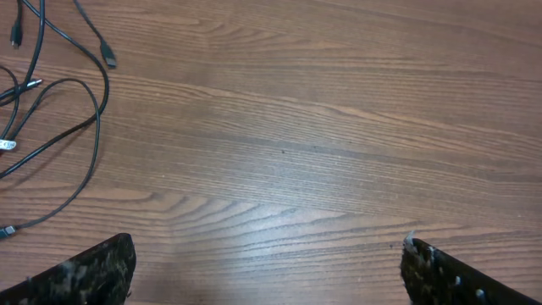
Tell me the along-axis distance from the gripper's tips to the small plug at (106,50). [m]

0.343m or so.

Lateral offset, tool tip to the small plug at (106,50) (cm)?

Probably 23.6cm to the left.

